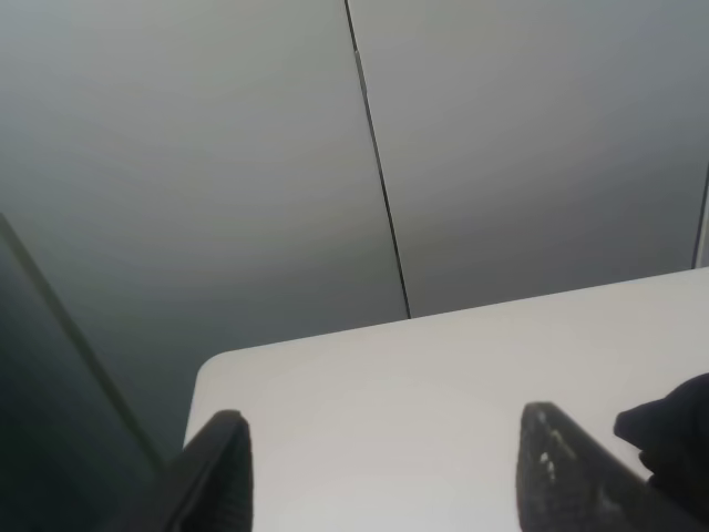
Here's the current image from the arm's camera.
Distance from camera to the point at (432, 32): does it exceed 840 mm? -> nope
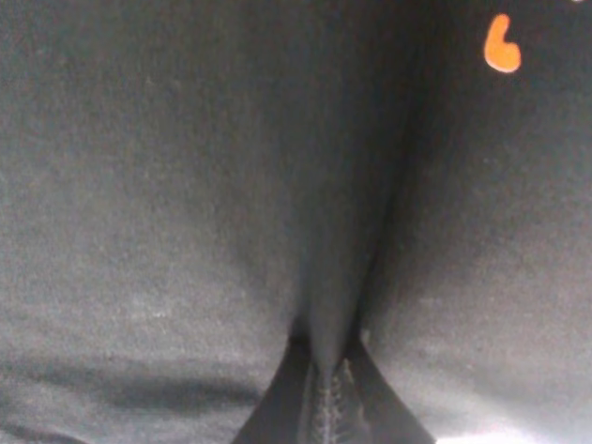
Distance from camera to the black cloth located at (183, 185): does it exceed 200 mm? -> nope
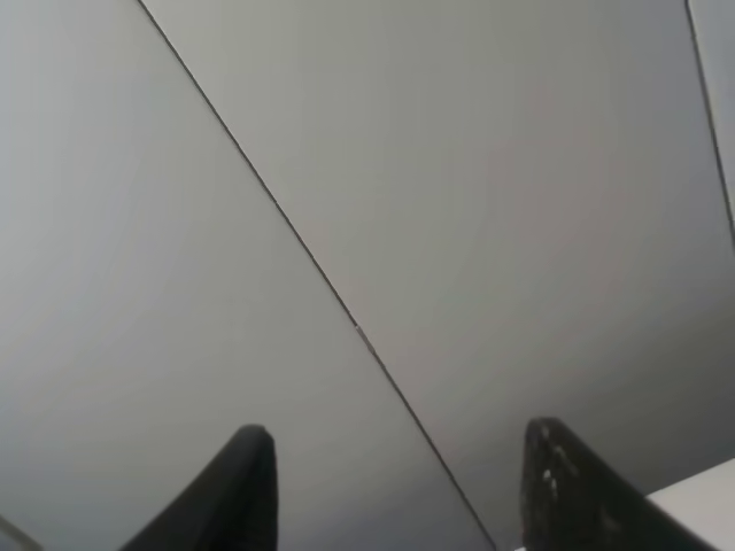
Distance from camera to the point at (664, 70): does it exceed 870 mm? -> nope
